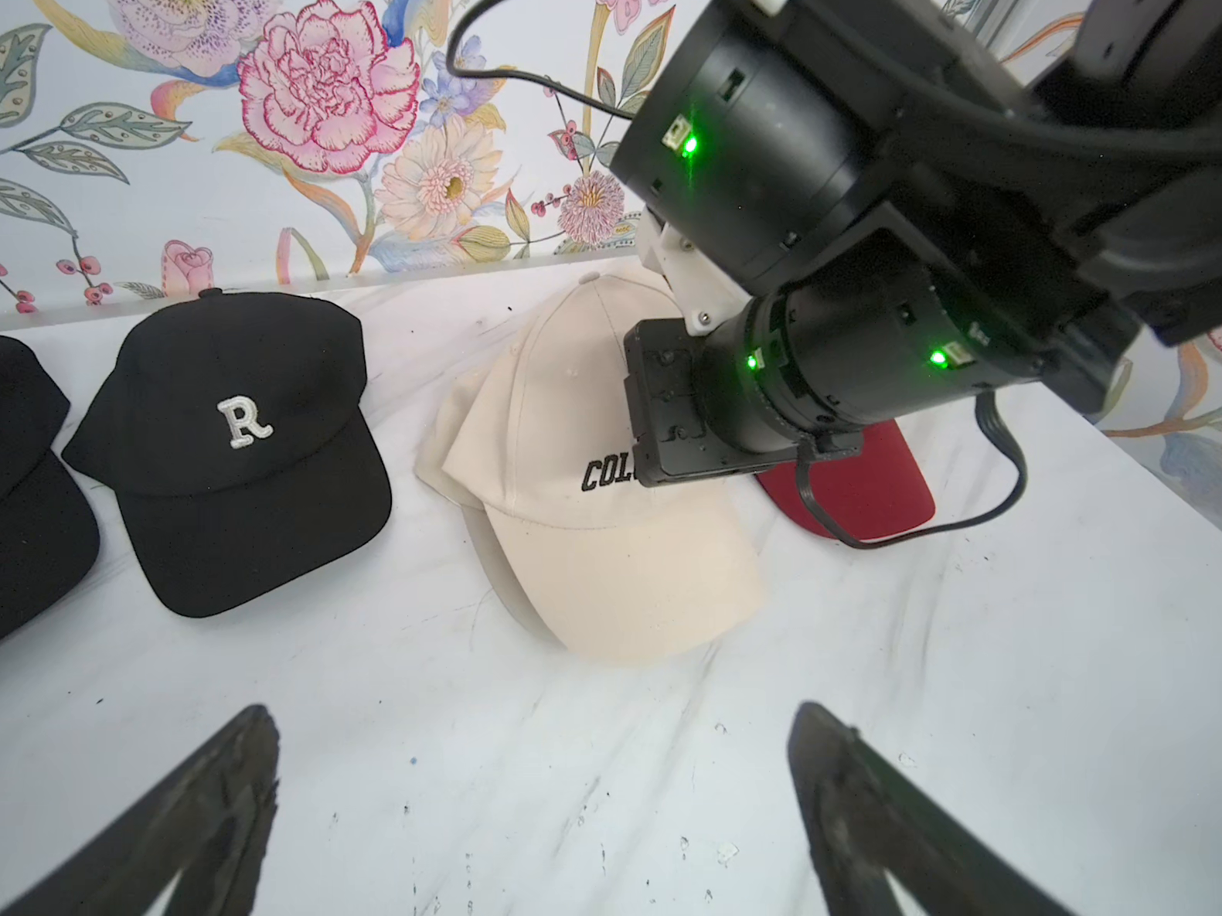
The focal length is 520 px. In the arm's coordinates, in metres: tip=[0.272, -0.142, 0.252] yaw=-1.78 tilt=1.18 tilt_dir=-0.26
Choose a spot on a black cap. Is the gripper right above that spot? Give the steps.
Black cap: at (226, 437)
Spot straight below the gripper: (480, 854)
Offset right in the picture ≈ -0.185 m
Offset up in the picture ≈ 0.204 m
Picture right, in the arm's axes = (cos(yaw), sin(yaw)) = (cos(-1.78), sin(-1.78)) = (-0.208, -0.978)
Picture up, in the arm's axes = (-sin(yaw), cos(yaw)) = (0.978, -0.208)
Move = offset right × picture right + offset up × picture up = -0.185 × (-0.208, -0.978) + 0.204 × (0.978, -0.208) = (0.238, 0.138) m
Goal = tip + move = (0.272, -0.142) + (0.238, 0.138) = (0.510, -0.004) m
Distance to move = √(0.238² + 0.138²) = 0.275 m
Lined up (within 0.02 m)? 0.275 ≥ 0.02, so no
